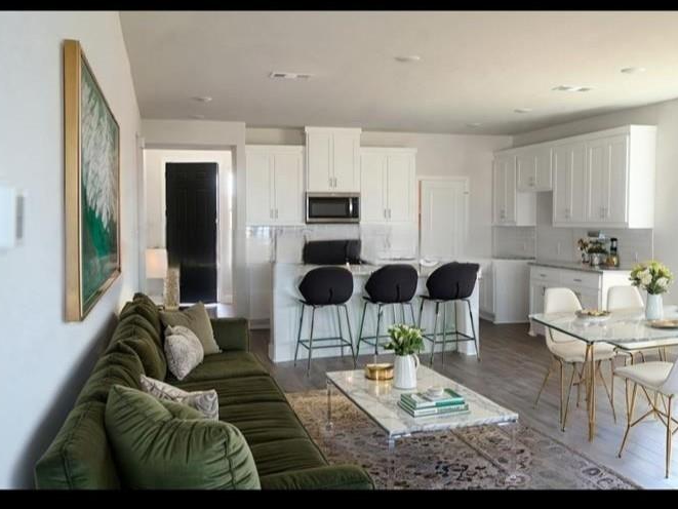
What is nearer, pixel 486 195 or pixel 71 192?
pixel 71 192

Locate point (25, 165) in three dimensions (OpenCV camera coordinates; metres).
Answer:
(-0.76, -0.21, 1.44)

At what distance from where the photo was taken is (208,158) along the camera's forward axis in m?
9.40

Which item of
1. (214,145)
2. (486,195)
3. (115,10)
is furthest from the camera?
(486,195)

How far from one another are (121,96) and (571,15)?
111 inches

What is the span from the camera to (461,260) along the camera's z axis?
7.51 meters

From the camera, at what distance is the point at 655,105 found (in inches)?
242

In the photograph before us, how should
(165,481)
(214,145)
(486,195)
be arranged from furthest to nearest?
(486,195)
(214,145)
(165,481)

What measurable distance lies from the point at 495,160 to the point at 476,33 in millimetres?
4992

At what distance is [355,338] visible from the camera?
6.03 metres

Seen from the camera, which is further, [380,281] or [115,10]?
[380,281]

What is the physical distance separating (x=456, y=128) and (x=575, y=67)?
3335 millimetres

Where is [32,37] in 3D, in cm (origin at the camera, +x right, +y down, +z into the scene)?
(-78, -55, 151)

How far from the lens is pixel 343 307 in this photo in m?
5.93

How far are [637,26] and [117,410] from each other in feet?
11.6

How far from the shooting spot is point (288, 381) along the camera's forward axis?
5109mm

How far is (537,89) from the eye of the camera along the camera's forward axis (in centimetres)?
537

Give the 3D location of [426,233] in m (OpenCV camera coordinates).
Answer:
(1.22, -0.29, 8.36)

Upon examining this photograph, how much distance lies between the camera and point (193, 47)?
396cm

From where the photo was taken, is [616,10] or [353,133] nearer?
[616,10]

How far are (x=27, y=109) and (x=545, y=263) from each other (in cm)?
677

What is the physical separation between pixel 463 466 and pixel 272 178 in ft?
16.0

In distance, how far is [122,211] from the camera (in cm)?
403
